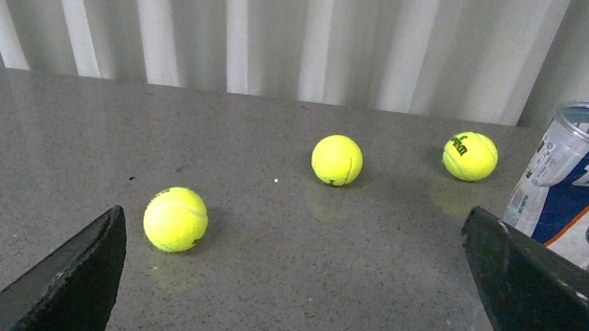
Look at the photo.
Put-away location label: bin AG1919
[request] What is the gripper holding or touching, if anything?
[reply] The gripper doesn't appear to be holding anything.
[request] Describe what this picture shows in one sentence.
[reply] Three tennis balls lie on a dark gray surface in front of a pale wall, with a blue, white and orange container at the right and two dark gripper fingers at the lower edges.
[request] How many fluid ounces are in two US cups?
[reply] 16 fluid ounces
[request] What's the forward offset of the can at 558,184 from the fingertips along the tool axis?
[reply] Around 19 cm forward.
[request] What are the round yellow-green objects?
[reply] They are tennis balls.
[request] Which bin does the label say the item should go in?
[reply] It should go in bin AG1919.
